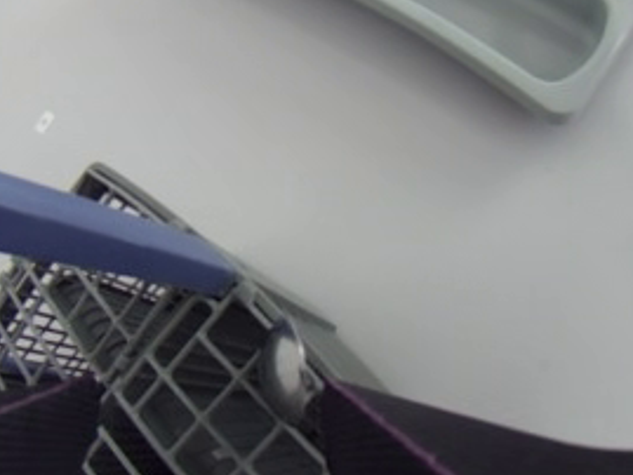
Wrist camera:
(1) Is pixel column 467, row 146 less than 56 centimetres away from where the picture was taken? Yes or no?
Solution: Yes
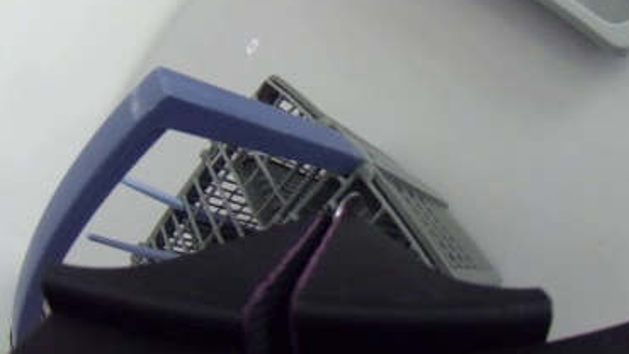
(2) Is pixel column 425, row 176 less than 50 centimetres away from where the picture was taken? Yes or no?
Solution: Yes
